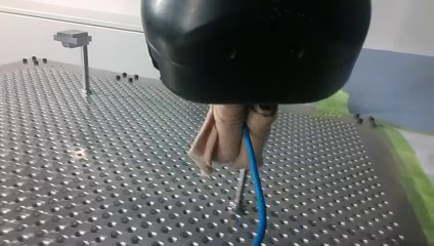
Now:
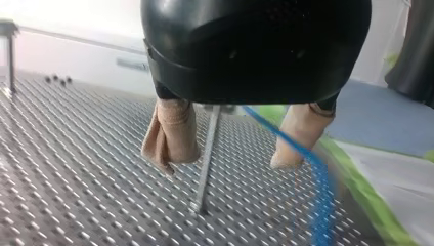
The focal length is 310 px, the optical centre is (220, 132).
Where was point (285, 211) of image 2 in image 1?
[325, 212]
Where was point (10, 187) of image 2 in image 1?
[80, 182]
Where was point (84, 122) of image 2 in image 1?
[145, 119]
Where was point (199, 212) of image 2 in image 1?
[236, 211]
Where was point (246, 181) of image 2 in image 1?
[289, 179]
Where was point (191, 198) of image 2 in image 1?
[231, 196]
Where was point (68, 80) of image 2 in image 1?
[135, 76]
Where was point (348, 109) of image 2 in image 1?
[424, 92]
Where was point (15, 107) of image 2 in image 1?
[90, 106]
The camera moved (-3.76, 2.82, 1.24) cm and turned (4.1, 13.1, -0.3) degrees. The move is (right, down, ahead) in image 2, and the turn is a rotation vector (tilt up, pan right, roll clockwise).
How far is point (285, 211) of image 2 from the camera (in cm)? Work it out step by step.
Same point in image 1: (325, 212)
Lens distortion: small
With the camera's turn undone = (325, 212) rotated by (-4.1, -13.1, 0.3) degrees = (251, 232)
Parallax in x = 251 - 285 = -34 px
Pixels from centre = 251 - 220 = 31 px
Depth = (focal length * move right - pixels from centre * move ahead) / parallax = (310 * (-3.76) - 31 * 1.24) / (-34) = (-1165.6 - 38.44) / (-34) = -1204.04 / (-34) = 35.4 cm
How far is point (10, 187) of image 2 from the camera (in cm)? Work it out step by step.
Same point in image 1: (80, 182)
Lens distortion: small
With the camera's turn undone = (80, 182) rotated by (-4.1, -13.1, 0.3) degrees = (-21, 213)
Parallax in x = -21 - 10 = -31 px
Pixels from centre = -21 - 220 = -241 px
Depth = (focal length * move right - pixels from centre * move ahead) / parallax = (310 * (-3.76) - (-241) * 1.24) / (-31) = (-1165.6 - (-298.84)) / (-31) = -866.76 / (-31) = 28.0 cm
